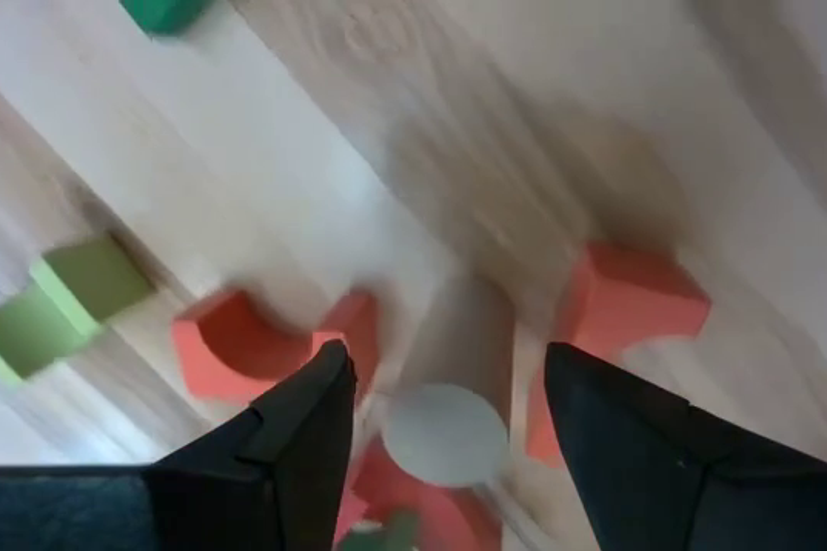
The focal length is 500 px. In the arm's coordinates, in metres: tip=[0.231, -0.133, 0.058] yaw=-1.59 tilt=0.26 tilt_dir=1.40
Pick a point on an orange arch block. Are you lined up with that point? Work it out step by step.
Orange arch block: at (636, 300)
Going straight down, the gripper lands at: (459, 345)
Error right in the image ≈ 0.043 m
Error up in the image ≈ 0.009 m
Image right, in the arm's axes = (cos(yaw), sin(yaw)) = (cos(-1.59), sin(-1.59)) = (-0.019, -1.000)
Image up, in the arm's axes = (-sin(yaw), cos(yaw)) = (1.000, -0.019)
Move = error right × image right + error up × image up = 0.043 × (-0.019, -1.000) + 0.009 × (1.000, -0.019) = (0.008, -0.043) m
Target = tip + move = (0.231, -0.133) + (0.008, -0.043) = (0.239, -0.176) m
Length of the move = √(0.008² + (-0.043)²) = 0.044 m
Lined up (within 0.02 m)? 0.044 ≥ 0.02, so no
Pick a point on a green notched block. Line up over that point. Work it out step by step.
Green notched block: at (171, 22)
Going straight down, the gripper lands at: (459, 345)
Error right in the image ≈ -0.091 m
Error up in the image ≈ 0.079 m
Image right, in the arm's axes = (cos(yaw), sin(yaw)) = (cos(-1.59), sin(-1.59)) = (-0.019, -1.000)
Image up, in the arm's axes = (-sin(yaw), cos(yaw)) = (1.000, -0.019)
Move = error right × image right + error up × image up = -0.091 × (-0.019, -1.000) + 0.079 × (1.000, -0.019) = (0.081, 0.089) m
Target = tip + move = (0.231, -0.133) + (0.081, 0.089) = (0.312, -0.044) m
Length of the move = √(0.081² + 0.089²) = 0.120 m
Lined up already (within 0.02 m)? 0.120 ≥ 0.02, so no
